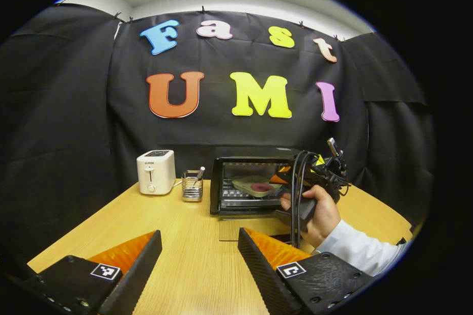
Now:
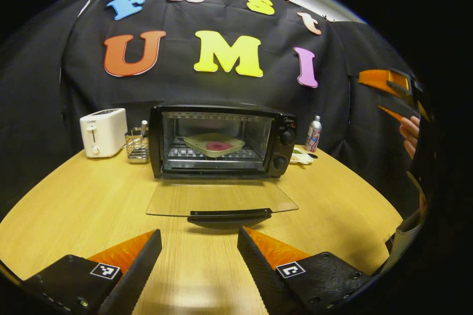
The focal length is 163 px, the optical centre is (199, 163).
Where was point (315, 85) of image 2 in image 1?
[337, 119]
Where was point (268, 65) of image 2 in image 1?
[295, 104]
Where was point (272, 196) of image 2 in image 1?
hidden
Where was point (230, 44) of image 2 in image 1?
[261, 86]
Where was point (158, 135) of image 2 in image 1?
[218, 181]
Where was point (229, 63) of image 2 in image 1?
[262, 106]
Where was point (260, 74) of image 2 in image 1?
[289, 115]
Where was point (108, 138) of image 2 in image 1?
[163, 178]
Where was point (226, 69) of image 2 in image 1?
[260, 113]
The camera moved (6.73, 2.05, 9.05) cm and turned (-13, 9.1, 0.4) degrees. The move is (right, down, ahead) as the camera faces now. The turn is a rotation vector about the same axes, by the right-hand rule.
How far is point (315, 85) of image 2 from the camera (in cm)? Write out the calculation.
Match in image 1: (337, 119)
Lens distortion: too large to triangulate
Depth by eye ≈ 61.2 cm
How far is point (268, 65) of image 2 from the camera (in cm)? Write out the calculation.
Match in image 1: (295, 104)
Lens distortion: too large to triangulate
Depth by eye ≈ 58.8 cm
